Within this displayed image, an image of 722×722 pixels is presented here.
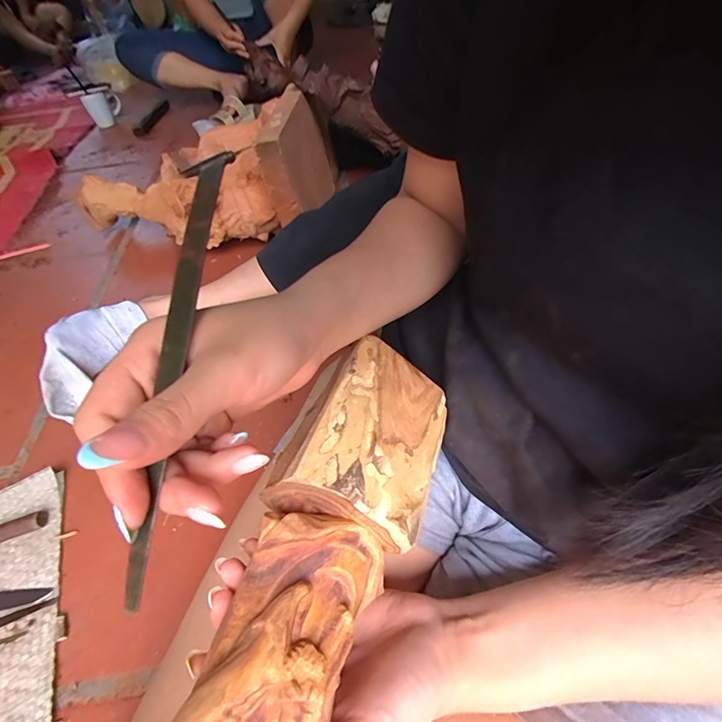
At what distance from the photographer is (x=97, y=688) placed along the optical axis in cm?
35.7

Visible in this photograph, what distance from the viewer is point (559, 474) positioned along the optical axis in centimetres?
23.7

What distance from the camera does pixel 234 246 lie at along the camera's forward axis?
763 millimetres

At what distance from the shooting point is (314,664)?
17.0 centimetres

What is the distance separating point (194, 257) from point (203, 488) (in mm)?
100

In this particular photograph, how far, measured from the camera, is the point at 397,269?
278mm

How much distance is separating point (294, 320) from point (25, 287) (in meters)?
0.935

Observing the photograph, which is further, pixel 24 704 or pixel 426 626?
pixel 24 704

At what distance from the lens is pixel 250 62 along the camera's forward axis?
3.829ft

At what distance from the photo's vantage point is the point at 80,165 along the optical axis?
48.32 inches

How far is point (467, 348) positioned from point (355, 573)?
0.559 ft

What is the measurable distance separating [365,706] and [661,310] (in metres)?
0.223

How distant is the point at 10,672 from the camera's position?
366 mm

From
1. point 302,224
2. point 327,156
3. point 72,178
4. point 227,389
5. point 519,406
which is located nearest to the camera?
point 227,389

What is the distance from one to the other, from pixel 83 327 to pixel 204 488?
1.712 feet

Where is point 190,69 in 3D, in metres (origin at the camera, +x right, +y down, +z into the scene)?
(-0.586, -1.002, 1.324)

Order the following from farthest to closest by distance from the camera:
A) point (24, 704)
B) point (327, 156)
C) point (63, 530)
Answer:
point (327, 156) → point (63, 530) → point (24, 704)

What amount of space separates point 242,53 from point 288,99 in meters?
0.697

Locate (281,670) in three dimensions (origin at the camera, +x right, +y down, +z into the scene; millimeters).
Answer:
(-34, 132, 165)

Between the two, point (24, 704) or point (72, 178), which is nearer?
point (24, 704)

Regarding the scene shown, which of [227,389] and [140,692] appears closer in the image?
[227,389]

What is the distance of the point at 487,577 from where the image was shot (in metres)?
0.262

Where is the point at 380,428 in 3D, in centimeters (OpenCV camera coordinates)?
(1.1, 4.0, 23.0)
